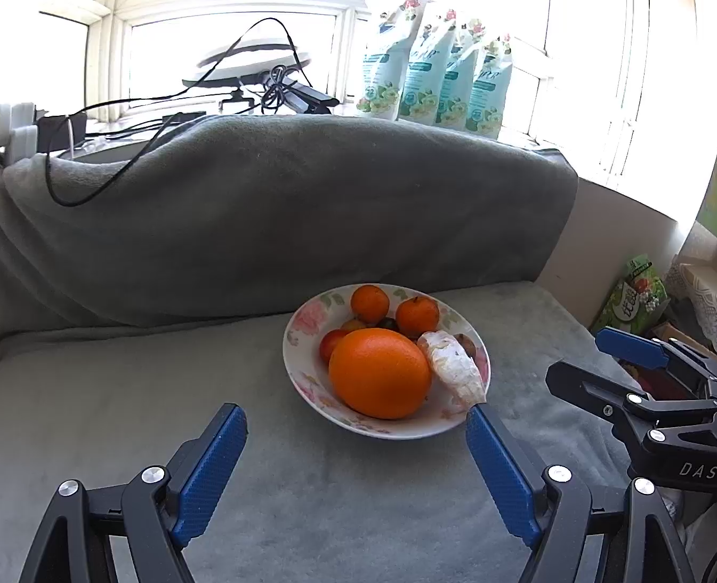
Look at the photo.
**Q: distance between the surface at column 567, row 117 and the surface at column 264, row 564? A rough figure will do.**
I get 176 centimeters.

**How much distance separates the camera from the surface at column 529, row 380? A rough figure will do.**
29 centimeters, roughly.

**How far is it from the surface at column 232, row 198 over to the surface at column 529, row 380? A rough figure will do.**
Best guess: 32 centimeters.

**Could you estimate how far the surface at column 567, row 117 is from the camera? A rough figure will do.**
Depth: 115 centimeters.

